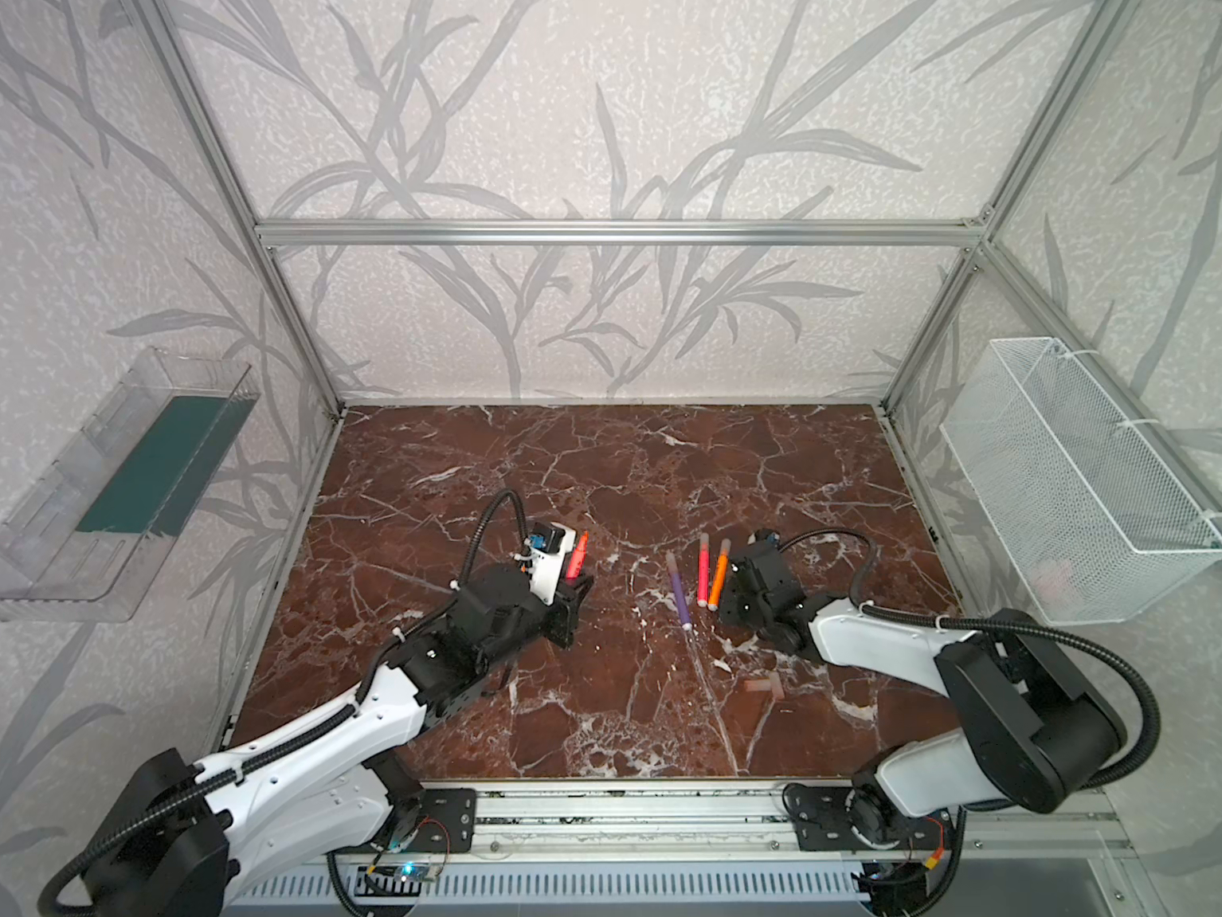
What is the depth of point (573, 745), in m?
0.815
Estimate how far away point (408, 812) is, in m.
0.653
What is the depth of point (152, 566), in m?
0.621
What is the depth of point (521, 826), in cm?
76.1
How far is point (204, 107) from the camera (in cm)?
81.5
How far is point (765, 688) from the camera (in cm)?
86.1
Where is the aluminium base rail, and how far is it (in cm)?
(566, 820), 76.6 cm
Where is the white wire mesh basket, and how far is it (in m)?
(1090, 517), 0.642 m
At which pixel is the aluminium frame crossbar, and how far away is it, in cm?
(537, 233), 97.5 cm
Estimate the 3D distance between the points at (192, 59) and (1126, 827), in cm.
157.8
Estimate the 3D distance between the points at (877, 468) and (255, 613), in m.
1.156
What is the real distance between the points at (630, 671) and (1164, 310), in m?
0.819
